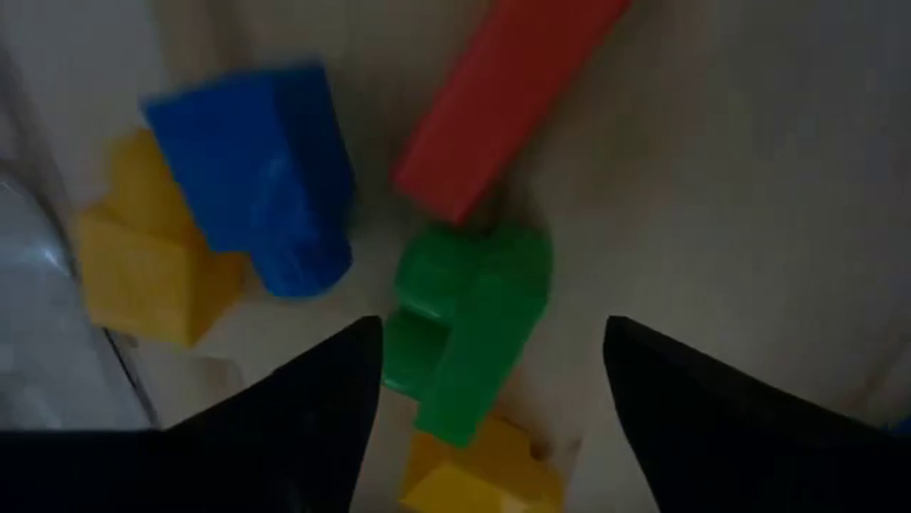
nearer jaws the long red plastic brick at pixel (498, 91) vs the small green plastic brick at pixel (470, 321) ... small green plastic brick
